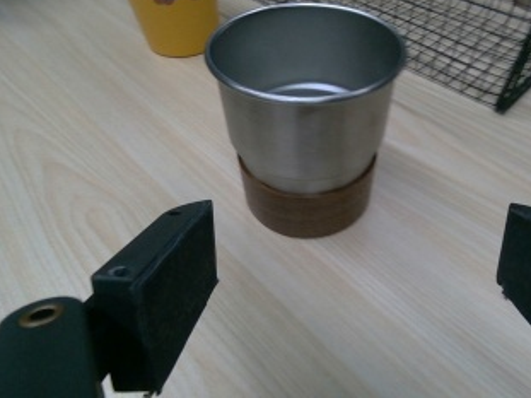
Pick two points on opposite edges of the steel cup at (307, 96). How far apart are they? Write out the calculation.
Actual span: about 6.9 cm
Opposite edges: (209, 68), (386, 119)
Span in pixels = sqrt((386 - 209)^2 + (119 - 68)^2) = 184 px
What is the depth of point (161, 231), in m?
0.078
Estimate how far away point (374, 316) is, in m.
0.159
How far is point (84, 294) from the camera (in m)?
0.163
